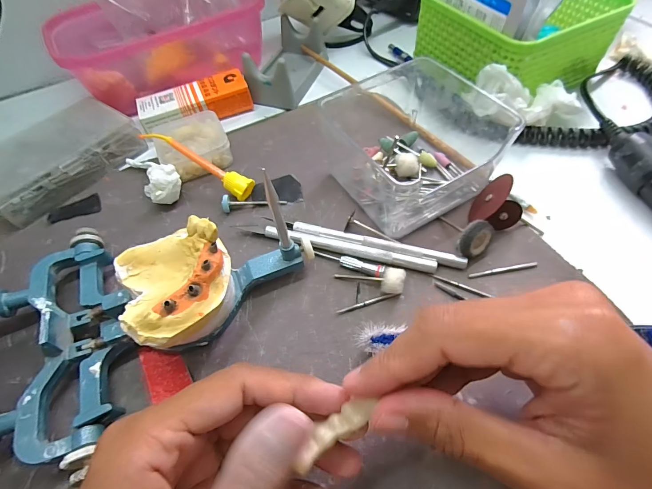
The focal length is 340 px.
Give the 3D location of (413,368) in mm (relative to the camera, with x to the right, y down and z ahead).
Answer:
(30, 43, 119)

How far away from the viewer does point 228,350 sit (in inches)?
7.81

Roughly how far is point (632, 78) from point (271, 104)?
33.8 cm

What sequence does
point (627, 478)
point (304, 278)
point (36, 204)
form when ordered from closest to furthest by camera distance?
point (627, 478) < point (304, 278) < point (36, 204)

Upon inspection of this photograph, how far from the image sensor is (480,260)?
223 mm

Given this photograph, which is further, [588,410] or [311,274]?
[311,274]

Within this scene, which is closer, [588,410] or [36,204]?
[588,410]

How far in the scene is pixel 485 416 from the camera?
0.119 meters

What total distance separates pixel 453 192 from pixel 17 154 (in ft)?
1.106

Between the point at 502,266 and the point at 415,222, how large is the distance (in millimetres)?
62

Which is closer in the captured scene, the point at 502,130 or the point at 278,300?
the point at 278,300

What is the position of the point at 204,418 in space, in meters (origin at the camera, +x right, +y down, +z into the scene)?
(-0.043, 0.062, 0.123)

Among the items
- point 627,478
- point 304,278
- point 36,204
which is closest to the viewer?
point 627,478

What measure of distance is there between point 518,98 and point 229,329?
268 mm

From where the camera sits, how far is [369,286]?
8.53 inches

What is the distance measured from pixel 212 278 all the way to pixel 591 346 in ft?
0.500

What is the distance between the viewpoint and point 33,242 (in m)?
0.251

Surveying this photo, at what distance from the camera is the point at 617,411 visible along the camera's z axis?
0.098m

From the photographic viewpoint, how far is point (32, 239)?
9.93 inches

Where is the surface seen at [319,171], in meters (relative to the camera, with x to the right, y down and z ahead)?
(-0.005, -0.058, 0.274)

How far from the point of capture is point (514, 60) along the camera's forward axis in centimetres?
26.2

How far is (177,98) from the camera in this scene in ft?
1.010

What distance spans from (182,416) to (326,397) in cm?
5.3
